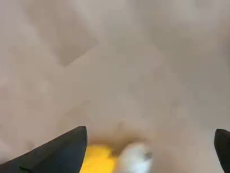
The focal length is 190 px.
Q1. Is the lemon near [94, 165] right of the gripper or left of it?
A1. left

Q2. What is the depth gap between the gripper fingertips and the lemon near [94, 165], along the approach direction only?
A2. 7.2 cm

